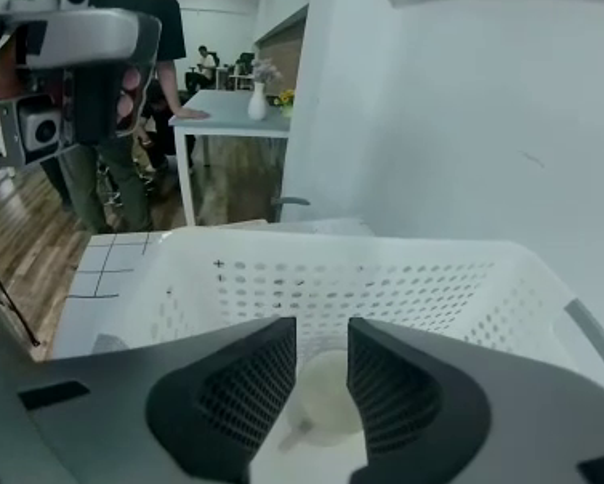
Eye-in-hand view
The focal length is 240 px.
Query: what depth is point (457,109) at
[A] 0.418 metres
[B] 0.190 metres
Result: A
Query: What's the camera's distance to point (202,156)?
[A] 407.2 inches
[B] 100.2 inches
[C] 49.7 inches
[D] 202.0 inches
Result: B
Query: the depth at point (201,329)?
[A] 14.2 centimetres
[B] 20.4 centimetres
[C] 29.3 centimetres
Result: B
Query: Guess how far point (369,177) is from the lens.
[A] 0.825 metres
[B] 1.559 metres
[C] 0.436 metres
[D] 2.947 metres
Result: A
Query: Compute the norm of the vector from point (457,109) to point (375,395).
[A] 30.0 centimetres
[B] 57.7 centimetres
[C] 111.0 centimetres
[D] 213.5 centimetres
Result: B
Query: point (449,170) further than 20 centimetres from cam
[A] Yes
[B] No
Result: A
